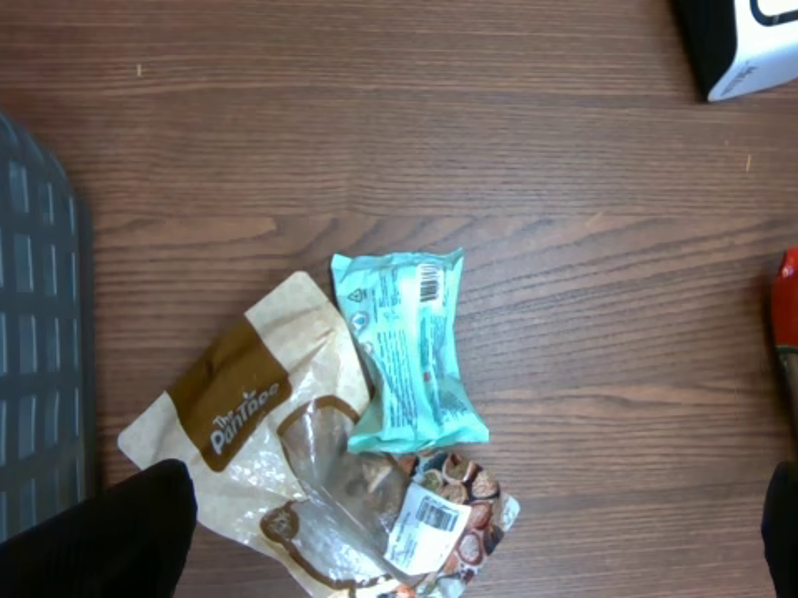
TCP to the teal packet near (x=396, y=289) along tool axis ... 9.2 inches.
gripper approach offset of the printed barcode near (x=438, y=517) ... 6.0 inches.
lateral correction for the teal packet near (x=396, y=289) ... 1.8 inches to the left.
horizontal and vertical end effector correction for the printed barcode near (x=438, y=517) ... 0.8 inches to the left, 6.9 inches down.
